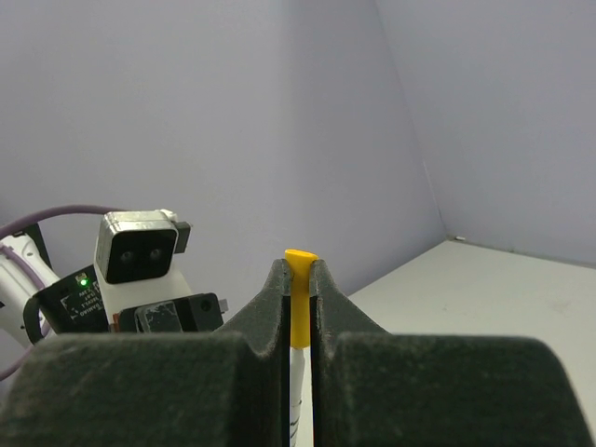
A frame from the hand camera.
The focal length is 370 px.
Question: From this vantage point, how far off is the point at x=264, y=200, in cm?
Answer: 78.9 cm

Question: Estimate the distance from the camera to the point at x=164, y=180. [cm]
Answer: 71.6 cm

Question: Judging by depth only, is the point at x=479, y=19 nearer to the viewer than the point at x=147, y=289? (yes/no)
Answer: No

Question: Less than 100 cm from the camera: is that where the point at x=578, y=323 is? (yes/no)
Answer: Yes

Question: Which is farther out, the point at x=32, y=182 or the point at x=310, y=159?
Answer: The point at x=310, y=159

